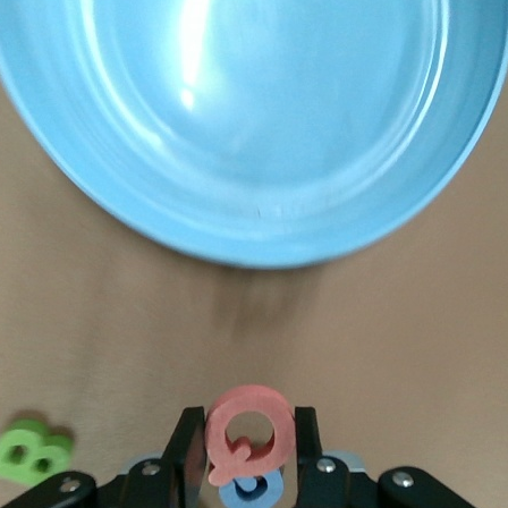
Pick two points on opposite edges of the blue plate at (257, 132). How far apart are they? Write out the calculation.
Actual span ≈ 17.2 cm
Opposite edges: (33, 132), (481, 132)
Span in pixels = 481 - 33 = 448 px
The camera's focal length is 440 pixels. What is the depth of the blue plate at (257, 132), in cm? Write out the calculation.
Distance from the camera = focal length * actual span / span in pixels = 440 * 17.2 / 448 = 16.9 cm
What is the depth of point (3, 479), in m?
0.20
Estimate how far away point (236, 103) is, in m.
0.18
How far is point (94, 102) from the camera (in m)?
0.17
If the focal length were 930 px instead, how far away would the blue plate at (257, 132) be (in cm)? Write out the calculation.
Distance from the camera = focal length * actual span / span in pixels = 930 * 17.2 / 448 = 35.7 cm
